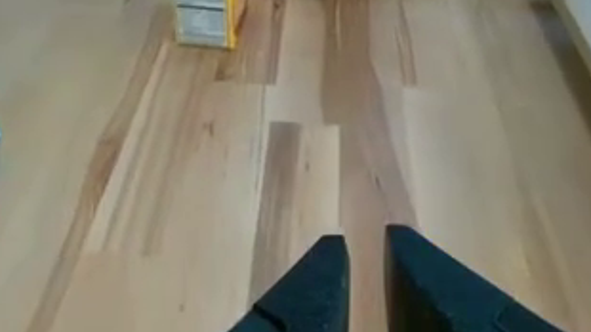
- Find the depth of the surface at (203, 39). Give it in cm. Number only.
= 45.7
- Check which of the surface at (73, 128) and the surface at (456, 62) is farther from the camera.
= surface at (456, 62)
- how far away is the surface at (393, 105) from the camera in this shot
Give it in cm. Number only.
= 42.1
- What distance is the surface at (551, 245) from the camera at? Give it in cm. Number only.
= 33.8
